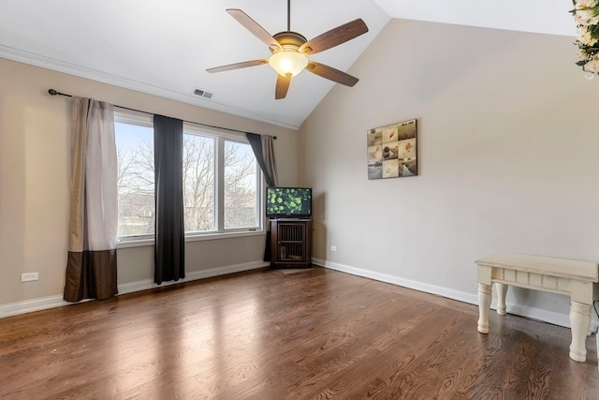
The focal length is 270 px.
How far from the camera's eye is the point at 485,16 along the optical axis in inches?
115

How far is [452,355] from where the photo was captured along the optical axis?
2166 millimetres

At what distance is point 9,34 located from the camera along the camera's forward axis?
2797 mm

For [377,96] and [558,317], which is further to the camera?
[377,96]

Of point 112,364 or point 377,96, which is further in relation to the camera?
point 377,96

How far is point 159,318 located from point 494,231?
380cm

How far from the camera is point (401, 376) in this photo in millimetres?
1913

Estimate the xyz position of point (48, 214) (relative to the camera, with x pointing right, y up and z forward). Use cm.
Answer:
(-290, -16, 315)

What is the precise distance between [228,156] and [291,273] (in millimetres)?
2303

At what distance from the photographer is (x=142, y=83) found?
3752 millimetres

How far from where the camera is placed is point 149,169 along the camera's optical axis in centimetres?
392

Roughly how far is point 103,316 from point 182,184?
6.33ft

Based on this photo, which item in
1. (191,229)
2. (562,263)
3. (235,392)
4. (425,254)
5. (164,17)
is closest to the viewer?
(235,392)

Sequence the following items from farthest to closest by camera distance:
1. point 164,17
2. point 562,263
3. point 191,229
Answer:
point 191,229 > point 164,17 > point 562,263

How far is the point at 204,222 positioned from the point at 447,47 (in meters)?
4.30

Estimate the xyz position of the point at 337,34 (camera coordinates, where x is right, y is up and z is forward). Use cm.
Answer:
(31, 135, 222)

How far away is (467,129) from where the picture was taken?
331 centimetres

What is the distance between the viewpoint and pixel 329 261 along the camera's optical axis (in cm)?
501

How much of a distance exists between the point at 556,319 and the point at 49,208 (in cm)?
557

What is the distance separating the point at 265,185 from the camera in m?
5.22

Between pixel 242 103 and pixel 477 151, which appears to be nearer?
pixel 477 151

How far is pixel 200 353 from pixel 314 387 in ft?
3.20

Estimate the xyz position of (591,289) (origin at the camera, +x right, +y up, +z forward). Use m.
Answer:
(2.19, -0.67, 2.04)
